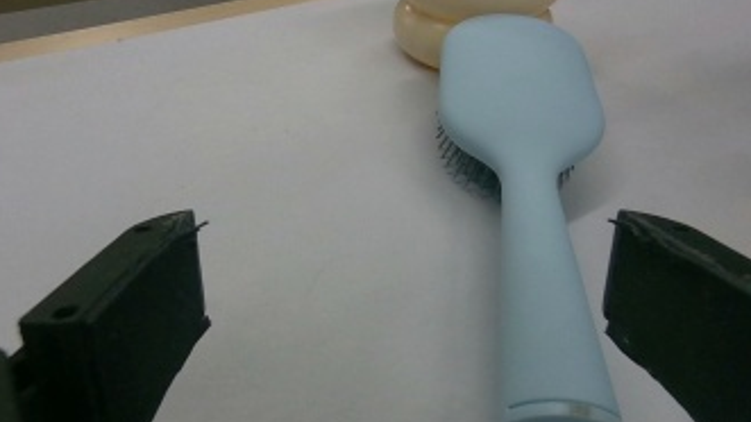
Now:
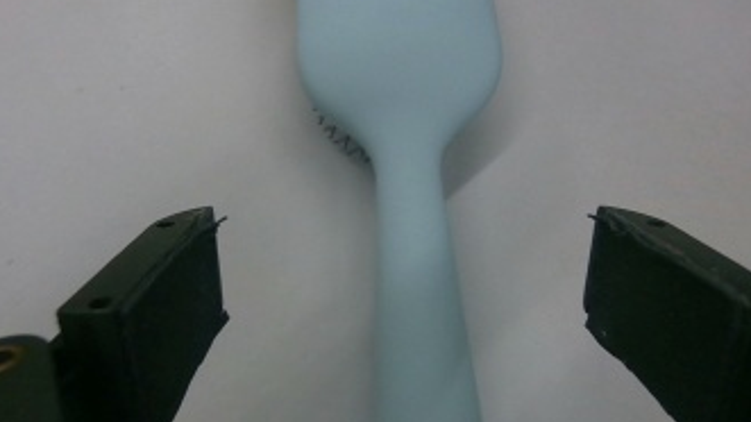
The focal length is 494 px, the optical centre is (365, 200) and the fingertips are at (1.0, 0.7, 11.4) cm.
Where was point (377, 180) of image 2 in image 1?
[502, 190]
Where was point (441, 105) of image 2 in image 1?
[560, 142]
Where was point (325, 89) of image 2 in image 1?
[461, 123]
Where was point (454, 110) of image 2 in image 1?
[567, 146]
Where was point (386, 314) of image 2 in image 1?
[511, 290]
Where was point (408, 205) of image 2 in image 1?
[534, 204]
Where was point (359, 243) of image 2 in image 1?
[478, 254]
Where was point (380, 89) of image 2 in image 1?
[509, 126]
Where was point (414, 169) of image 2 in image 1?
[538, 180]
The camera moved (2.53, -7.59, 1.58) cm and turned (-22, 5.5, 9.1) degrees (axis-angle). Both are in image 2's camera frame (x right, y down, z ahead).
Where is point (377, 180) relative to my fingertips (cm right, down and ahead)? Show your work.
In image 1: (502, 190)
Lens distortion: small
Corrected for the turn = (502, 190) rotated by (22, -5.5, -9.1) degrees = (443, -28)
Parallax in y = -28 - 180 = -208 px
Pixels from centre = -28 - 200 = -228 px
Depth = (focal length · move down - pixels from centre · move ahead) / parallax = (494 · (-7.59) - (-228) · 1.58) / (-208) = (-3749.46 - (-360.24)) / (-208) = -3389.22 / (-208) = 16.3 cm
Right of the camera = (x - centre x) · depth / focal length = (377 - 365) · 16.3 / 494 = 0.4 cm
Down from the camera = (y - centre y) · depth / focal length = (180 - 200) · 16.3 / 494 = -0.7 cm
From the fingertips = (right, down, depth) - fingertips = (0.4, -0.7, 16.3) - (1.0, 0.7, 11.4) = (-0.6, -1.4, 4.9) cm
Between the fingers? no
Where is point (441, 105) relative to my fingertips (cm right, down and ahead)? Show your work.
In image 1: (560, 142)
Lens distortion: small
Corrected for the turn = (560, 142) rotated by (22, -5.5, -9.1) degrees = (501, -96)
Parallax in y = -96 - 105 = -201 px
Pixels from centre = -96 - 200 = -296 px
Depth = (focal length · move down - pixels from centre · move ahead) / parallax = (494 · (-7.59) - (-296) · 1.58) / (-201) = (-3749.46 - (-467.68)) / (-201) = -3281.78 / (-201) = 16.3 cm
Right of the camera = (x - centre x) · depth / focal length = (441 - 365) · 16.3 / 494 = 2.5 cm
Down from the camera = (y - centre y) · depth / focal length = (105 - 200) · 16.3 / 494 = -3.1 cm
From the fingertips = (right, down, depth) - fingertips = (2.5, -3.1, 16.3) - (1.0, 0.7, 11.4) = (1.5, -3.8, 4.9) cm
Between the fingers? no
